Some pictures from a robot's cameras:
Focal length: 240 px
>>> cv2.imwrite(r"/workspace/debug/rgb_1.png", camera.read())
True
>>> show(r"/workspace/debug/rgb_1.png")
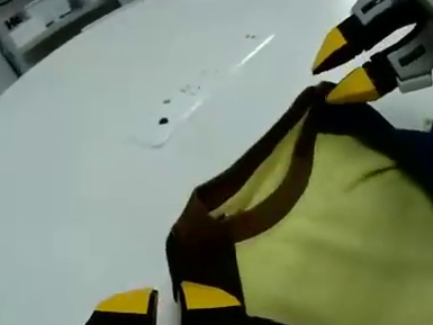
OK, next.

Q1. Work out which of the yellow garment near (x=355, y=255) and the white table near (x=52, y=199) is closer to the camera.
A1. The yellow garment

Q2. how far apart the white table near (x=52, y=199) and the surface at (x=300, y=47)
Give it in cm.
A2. 38.6 cm

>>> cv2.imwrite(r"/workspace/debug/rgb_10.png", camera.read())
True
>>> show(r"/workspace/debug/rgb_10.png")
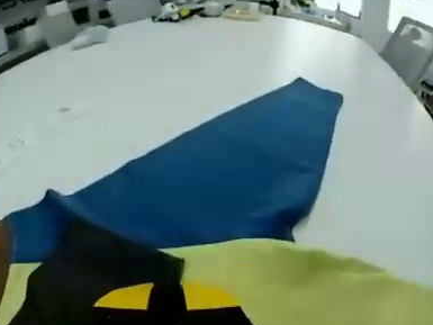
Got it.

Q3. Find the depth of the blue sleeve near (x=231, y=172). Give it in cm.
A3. 19.2 cm

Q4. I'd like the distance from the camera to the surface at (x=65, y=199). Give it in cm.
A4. 15.3 cm

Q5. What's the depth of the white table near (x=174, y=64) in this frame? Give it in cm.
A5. 41.1 cm

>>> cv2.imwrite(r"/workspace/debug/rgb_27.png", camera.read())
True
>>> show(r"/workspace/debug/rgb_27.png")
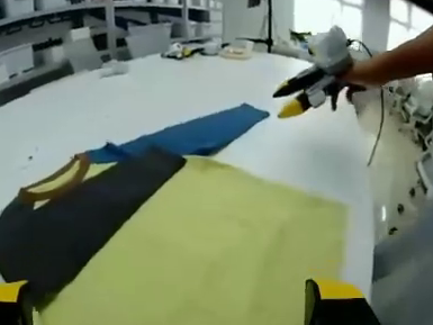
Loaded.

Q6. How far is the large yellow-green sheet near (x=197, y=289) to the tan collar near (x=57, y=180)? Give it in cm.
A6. 27.1 cm

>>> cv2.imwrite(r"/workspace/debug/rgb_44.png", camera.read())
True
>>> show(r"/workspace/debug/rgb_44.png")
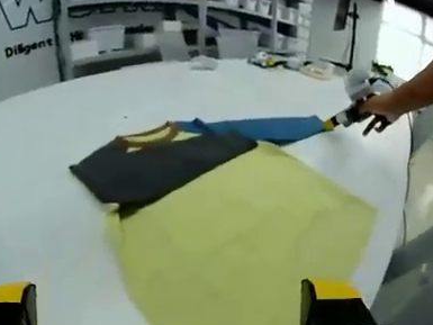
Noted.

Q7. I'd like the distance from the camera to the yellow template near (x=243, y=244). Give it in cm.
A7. 26.5 cm

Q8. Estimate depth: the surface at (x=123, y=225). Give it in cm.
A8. 26.2 cm

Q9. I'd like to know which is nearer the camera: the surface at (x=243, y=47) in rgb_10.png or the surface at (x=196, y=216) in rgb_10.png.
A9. The surface at (x=196, y=216) in rgb_10.png

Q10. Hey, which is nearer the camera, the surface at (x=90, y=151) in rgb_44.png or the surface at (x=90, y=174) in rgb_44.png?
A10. The surface at (x=90, y=174) in rgb_44.png

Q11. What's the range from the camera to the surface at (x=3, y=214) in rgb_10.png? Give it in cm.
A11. 13.8 cm

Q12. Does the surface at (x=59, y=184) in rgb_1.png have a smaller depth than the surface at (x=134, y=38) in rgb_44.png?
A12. Yep

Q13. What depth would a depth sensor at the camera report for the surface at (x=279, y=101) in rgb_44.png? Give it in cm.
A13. 75.6 cm

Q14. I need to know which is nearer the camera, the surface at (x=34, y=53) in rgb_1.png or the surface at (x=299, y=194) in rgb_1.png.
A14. The surface at (x=299, y=194) in rgb_1.png

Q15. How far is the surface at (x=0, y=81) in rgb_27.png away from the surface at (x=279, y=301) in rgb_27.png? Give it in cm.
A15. 219.9 cm

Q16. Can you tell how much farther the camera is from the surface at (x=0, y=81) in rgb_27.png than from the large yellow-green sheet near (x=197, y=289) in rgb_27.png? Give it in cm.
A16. 103.9 cm

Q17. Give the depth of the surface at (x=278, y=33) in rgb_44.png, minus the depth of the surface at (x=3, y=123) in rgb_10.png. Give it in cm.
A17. 370.6 cm

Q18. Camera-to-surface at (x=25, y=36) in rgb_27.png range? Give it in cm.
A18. 166.4 cm

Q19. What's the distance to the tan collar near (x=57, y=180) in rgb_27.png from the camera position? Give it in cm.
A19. 31.2 cm

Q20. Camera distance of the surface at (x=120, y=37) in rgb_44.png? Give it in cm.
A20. 206.7 cm

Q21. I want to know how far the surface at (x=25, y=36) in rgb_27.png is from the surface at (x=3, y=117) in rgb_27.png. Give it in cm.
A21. 208.3 cm

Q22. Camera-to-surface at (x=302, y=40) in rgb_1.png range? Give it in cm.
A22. 33.6 cm

